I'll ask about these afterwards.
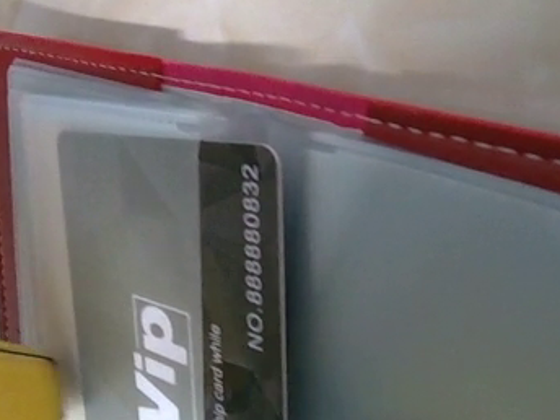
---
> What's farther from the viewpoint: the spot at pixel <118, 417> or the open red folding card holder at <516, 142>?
The spot at pixel <118, 417>.
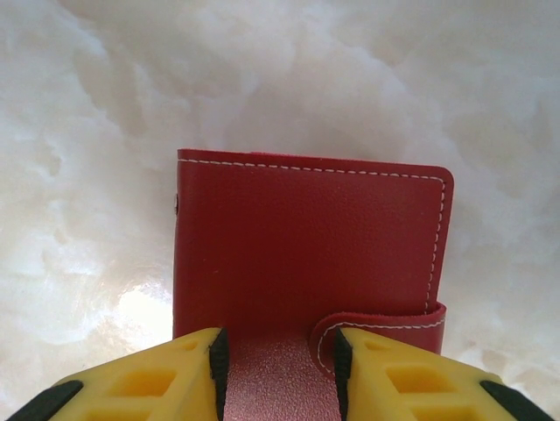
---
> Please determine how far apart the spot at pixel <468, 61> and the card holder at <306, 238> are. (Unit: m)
Roughly 0.075 meters.
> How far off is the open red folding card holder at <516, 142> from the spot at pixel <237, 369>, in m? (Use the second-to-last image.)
Roughly 0.053 meters.
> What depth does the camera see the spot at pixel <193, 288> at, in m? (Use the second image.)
Roughly 0.092 meters.
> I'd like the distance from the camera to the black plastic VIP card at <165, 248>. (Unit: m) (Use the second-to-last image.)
Roughly 0.105 meters.
